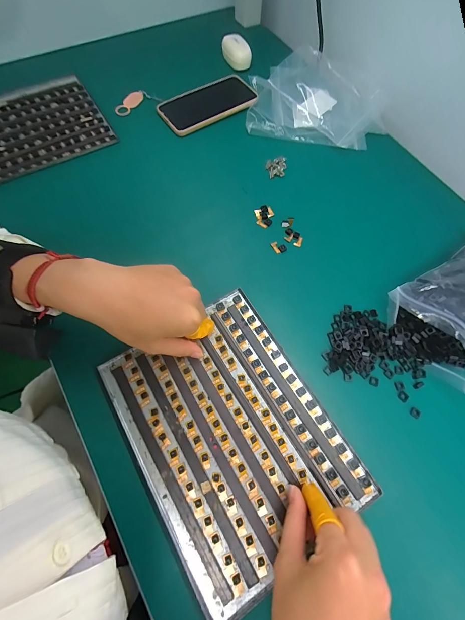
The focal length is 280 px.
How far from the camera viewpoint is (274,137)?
1.458 ft

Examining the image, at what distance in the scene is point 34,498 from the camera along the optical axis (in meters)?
0.197

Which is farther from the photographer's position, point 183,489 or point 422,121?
point 422,121

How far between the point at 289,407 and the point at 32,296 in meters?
0.256

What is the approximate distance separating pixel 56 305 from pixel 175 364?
0.431 ft

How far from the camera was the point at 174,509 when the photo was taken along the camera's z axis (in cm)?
26.7

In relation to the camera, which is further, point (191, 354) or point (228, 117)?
point (228, 117)

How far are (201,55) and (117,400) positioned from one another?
31.14 inches

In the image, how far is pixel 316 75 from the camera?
483 millimetres

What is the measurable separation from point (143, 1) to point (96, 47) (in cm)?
17.0

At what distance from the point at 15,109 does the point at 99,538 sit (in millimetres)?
589

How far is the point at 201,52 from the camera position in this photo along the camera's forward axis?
2.141 feet

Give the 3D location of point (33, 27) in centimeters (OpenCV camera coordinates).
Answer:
(-29.3, -41.5, 40.7)

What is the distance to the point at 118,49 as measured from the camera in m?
0.576

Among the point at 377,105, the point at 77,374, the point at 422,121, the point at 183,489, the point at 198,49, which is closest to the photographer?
the point at 183,489

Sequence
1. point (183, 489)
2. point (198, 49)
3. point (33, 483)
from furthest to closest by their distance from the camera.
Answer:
point (198, 49), point (183, 489), point (33, 483)

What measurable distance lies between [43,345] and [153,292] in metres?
0.139

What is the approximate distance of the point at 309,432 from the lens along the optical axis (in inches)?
11.40

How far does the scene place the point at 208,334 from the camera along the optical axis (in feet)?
1.031

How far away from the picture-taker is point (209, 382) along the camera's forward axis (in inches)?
12.20

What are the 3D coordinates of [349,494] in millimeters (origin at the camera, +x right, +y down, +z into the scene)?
(110, 173, 267)

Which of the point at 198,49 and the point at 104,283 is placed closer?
the point at 104,283

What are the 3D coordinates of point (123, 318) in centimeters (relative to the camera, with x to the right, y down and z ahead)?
(-8.7, 0.6, 22.7)
